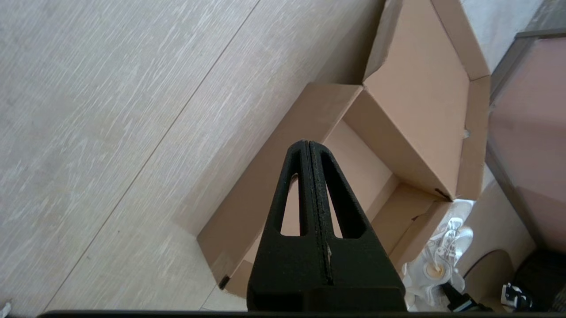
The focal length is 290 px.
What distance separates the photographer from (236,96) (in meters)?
0.388

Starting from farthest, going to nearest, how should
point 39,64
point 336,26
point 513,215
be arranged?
1. point 513,215
2. point 336,26
3. point 39,64

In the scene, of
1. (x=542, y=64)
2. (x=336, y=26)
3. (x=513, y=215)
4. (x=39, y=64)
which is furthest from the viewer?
(x=513, y=215)

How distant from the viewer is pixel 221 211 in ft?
1.365

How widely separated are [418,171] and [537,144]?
0.289m

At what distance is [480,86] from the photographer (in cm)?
56.3

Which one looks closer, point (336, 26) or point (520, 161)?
point (336, 26)

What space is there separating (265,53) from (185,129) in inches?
5.78

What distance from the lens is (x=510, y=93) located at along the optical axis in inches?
22.97

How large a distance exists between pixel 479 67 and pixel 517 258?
738 millimetres

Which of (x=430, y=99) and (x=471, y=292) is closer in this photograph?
(x=430, y=99)

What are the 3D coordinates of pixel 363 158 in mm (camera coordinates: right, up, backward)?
(148, 9, -517)

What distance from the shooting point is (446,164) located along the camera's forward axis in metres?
0.484

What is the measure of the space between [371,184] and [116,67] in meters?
0.451

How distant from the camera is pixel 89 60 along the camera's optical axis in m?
0.303

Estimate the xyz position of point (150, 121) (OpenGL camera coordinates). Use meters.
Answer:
(-0.160, 0.051, -0.349)

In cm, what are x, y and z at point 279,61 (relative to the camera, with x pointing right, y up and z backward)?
(-0.3, 14.2, -40.0)

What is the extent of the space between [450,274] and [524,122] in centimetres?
33.9

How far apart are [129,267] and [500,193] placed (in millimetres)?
894

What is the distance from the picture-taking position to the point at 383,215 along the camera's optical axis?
1.868ft

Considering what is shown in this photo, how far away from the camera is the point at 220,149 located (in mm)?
402

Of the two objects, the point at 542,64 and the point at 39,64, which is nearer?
the point at 39,64

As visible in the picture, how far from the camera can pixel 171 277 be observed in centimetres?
42.4
